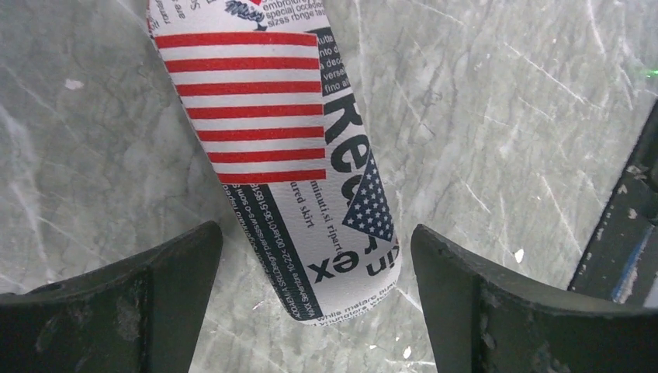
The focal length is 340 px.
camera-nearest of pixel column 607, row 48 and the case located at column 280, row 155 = case located at column 280, row 155
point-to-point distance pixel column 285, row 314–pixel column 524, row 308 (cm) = 13.6
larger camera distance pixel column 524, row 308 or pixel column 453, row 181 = pixel column 453, row 181
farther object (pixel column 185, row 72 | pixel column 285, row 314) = pixel column 285, row 314
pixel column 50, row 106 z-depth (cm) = 12.2
